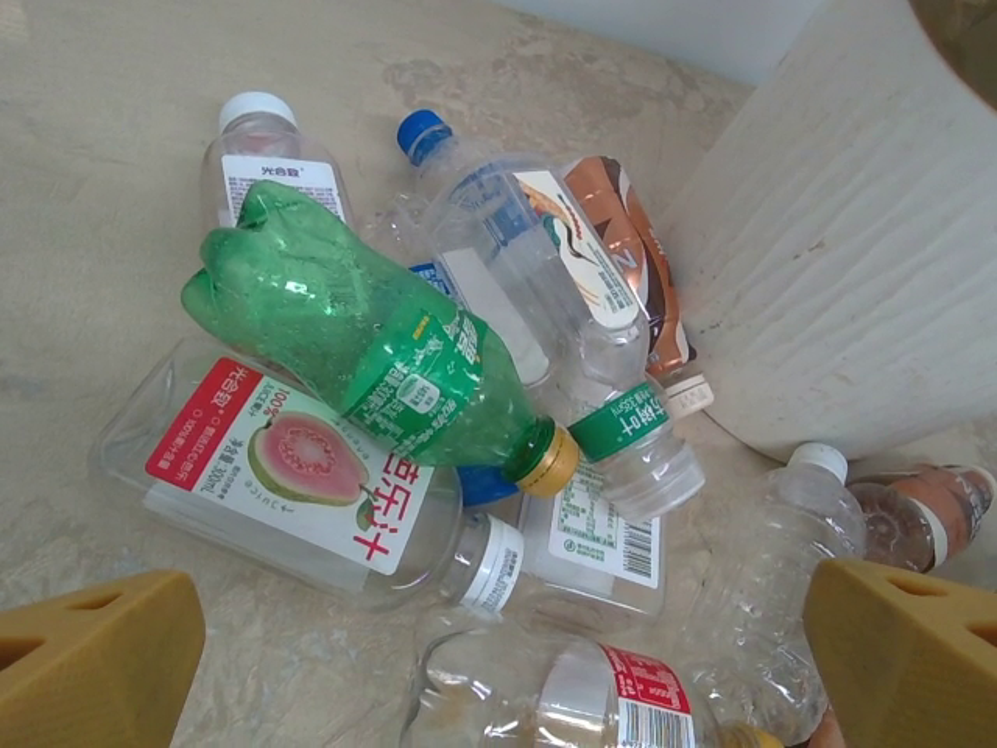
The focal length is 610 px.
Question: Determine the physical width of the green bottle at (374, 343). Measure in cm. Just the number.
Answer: 5.8

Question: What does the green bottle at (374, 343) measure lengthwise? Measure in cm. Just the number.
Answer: 14.0

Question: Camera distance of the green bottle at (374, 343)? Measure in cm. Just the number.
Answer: 20.6

